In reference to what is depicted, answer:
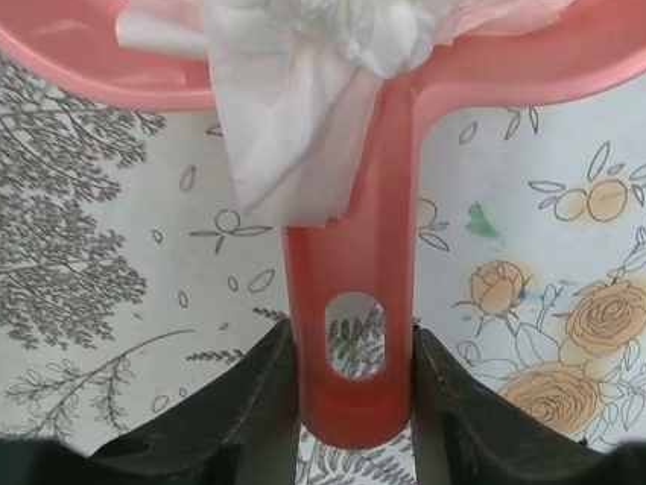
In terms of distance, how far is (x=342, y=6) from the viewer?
0.088 metres

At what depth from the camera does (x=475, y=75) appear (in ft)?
0.335

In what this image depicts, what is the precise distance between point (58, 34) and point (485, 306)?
5.07 inches

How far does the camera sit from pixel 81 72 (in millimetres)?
105

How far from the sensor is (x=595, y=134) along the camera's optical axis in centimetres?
14.8

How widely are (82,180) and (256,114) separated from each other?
73 mm

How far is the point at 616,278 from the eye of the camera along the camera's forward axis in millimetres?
171

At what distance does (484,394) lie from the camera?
0.095 meters

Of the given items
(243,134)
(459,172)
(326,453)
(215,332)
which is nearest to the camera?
(243,134)

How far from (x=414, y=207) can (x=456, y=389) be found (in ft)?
0.116

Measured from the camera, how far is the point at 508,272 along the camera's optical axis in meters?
0.169

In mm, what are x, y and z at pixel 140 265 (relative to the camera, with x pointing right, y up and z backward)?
(-50, -6, -167)

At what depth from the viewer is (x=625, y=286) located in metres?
0.172

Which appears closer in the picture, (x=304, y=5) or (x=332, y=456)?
(x=304, y=5)

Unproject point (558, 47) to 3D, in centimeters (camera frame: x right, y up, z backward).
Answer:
(4.2, 3.5, -10.5)

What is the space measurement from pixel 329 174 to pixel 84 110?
0.070 m

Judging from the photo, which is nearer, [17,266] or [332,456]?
[17,266]

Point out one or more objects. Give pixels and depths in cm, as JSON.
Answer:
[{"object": "pink dustpan", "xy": [26, 41], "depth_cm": 10.3}]
